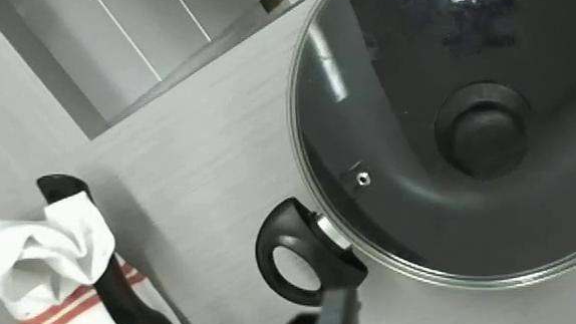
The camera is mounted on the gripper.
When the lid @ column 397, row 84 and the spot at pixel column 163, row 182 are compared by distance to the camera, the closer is the lid @ column 397, row 84.
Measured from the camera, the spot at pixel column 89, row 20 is 82.8 centimeters away.
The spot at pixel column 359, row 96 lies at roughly 48.5 centimeters from the camera.
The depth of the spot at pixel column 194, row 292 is 68.1 centimeters.
